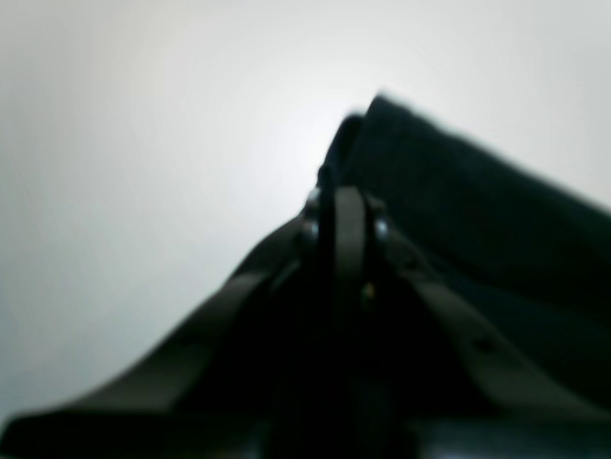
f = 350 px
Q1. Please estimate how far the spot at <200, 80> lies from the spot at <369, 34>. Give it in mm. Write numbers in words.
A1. Ninety-eight millimetres

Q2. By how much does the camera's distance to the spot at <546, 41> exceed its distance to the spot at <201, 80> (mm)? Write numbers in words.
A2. Twenty-seven millimetres

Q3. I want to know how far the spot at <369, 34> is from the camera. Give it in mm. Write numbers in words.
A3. One hundred ninety-seven millimetres

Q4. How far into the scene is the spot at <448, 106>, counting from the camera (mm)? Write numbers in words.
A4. One hundred eighty-six millimetres

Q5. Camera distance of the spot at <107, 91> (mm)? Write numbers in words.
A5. One hundred seventy-four millimetres

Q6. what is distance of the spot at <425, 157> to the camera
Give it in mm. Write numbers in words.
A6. One hundred seventy-one millimetres

